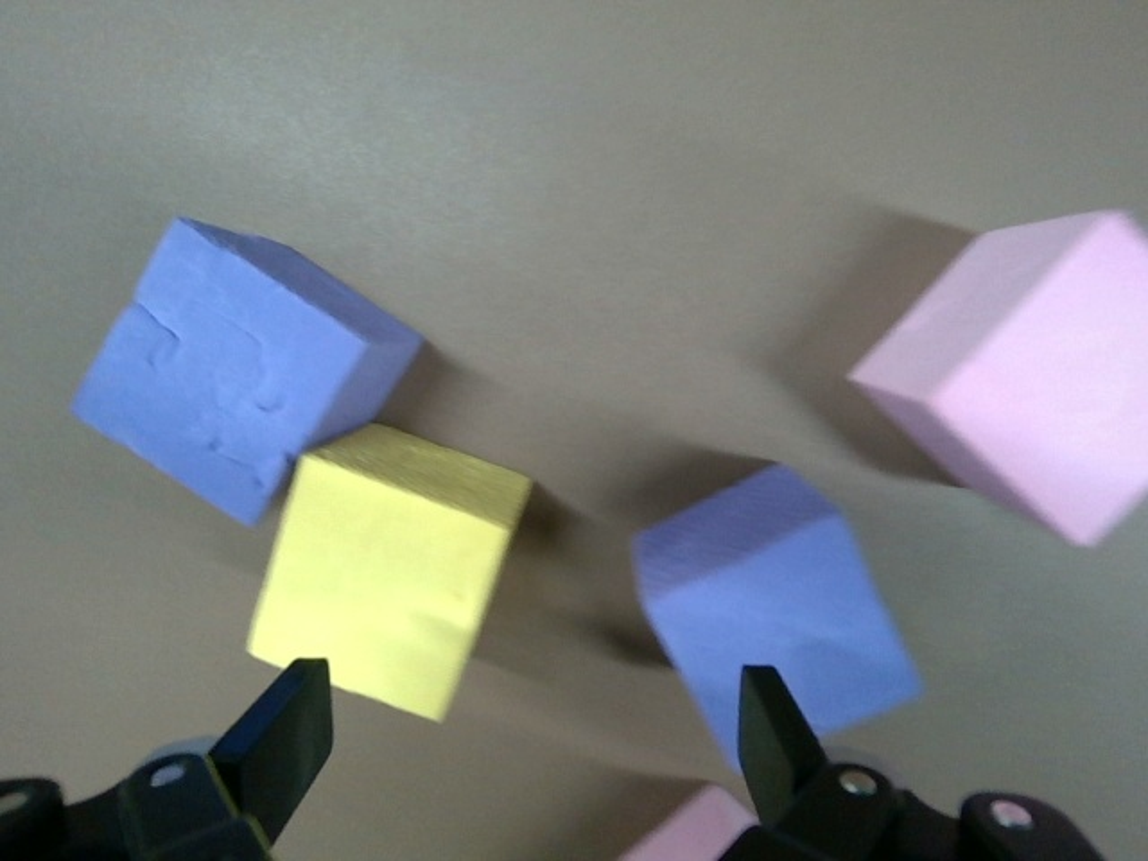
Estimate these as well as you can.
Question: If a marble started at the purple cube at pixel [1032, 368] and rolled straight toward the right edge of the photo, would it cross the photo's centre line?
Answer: no

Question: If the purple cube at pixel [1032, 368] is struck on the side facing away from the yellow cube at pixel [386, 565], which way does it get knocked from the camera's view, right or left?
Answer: left

